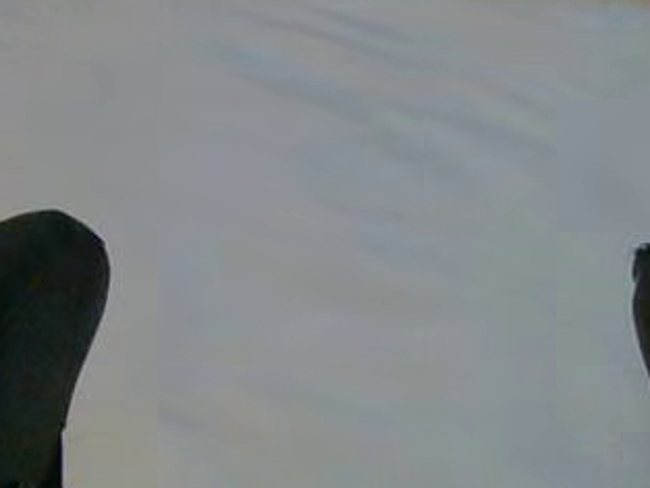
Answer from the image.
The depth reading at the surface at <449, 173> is 35.1 cm.
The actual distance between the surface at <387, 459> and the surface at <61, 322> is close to 19.0 cm.
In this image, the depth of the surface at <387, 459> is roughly 26.3 cm.
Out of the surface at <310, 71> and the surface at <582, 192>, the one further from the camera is the surface at <310, 71>.
